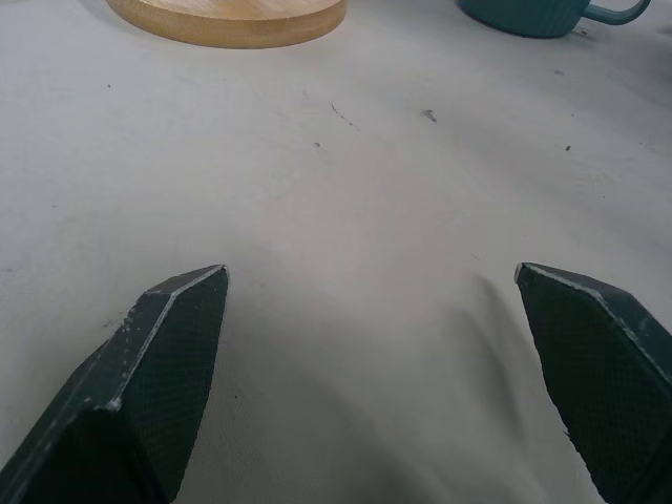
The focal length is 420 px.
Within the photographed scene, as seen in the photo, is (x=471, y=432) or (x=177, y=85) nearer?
(x=471, y=432)

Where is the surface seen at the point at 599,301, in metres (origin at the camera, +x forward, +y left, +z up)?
(0.072, -0.046, -0.008)

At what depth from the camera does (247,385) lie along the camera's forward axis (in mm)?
95

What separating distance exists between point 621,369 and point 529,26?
0.24 meters

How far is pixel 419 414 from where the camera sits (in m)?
0.10

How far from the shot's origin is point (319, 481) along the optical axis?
3.32 inches

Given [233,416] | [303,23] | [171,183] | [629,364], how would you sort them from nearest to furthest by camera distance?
1. [629,364]
2. [233,416]
3. [171,183]
4. [303,23]

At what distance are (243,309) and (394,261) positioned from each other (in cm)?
4.5

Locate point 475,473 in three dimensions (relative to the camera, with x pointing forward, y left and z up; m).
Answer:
(0.088, -0.030, -0.047)

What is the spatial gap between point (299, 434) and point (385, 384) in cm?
2.3

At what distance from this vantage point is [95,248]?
4.45 inches

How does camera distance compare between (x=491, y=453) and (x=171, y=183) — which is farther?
(x=171, y=183)

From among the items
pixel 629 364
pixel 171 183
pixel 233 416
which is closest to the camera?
pixel 629 364

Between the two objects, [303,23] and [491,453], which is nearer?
[491,453]

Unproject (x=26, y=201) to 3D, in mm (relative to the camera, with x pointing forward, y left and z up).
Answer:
(121, 91, 16)

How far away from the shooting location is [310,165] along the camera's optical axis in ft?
0.48

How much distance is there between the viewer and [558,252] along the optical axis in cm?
12.9

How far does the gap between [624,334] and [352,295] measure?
63 millimetres

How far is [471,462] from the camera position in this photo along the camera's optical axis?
8.9 centimetres

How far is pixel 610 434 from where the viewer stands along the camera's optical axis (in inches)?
2.57

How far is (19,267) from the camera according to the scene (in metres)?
0.11

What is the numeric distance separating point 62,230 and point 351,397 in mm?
92

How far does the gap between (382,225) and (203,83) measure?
0.10m
